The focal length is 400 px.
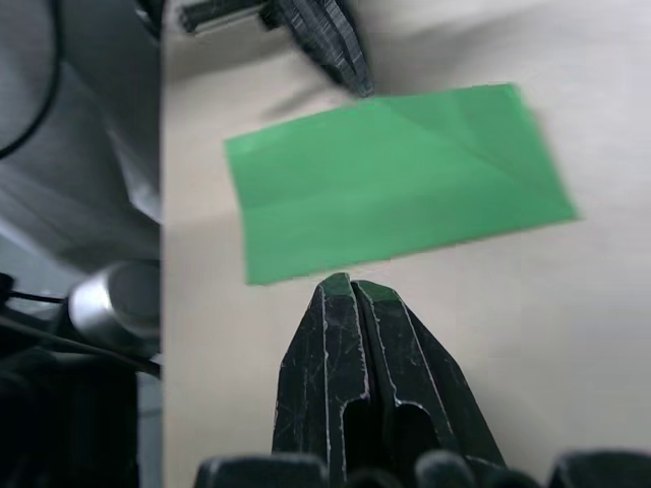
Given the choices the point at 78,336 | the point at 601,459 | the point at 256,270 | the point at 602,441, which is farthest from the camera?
the point at 78,336

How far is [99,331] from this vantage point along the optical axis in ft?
1.109

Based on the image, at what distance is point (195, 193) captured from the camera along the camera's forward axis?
194 millimetres

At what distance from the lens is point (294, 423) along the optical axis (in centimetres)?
5.7

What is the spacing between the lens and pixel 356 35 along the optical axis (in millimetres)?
172

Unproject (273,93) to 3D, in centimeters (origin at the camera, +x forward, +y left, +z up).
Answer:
(21.3, 2.8, 7.9)

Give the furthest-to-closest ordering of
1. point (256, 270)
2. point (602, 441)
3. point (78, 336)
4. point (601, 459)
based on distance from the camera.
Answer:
point (78, 336)
point (256, 270)
point (602, 441)
point (601, 459)

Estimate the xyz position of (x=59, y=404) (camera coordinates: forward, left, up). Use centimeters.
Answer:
(29.7, 20.1, -12.3)

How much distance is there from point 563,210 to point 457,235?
0.138 ft

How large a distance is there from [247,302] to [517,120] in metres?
0.141

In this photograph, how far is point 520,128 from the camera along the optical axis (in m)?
0.173

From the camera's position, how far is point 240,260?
170 mm

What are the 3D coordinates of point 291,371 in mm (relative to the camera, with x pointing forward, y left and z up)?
(66, 6, -22)

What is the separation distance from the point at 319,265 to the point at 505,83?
0.124 meters

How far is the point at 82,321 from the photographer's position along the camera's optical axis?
337 millimetres

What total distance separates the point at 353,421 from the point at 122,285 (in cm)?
35.7

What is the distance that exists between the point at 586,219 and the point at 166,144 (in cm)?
20.5

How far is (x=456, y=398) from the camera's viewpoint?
0.061 meters

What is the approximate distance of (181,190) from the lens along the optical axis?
0.648 feet

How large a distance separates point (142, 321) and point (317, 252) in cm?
26.5

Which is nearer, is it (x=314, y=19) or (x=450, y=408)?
(x=450, y=408)

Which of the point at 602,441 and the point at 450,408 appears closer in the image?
the point at 450,408

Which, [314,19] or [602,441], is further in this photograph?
[314,19]
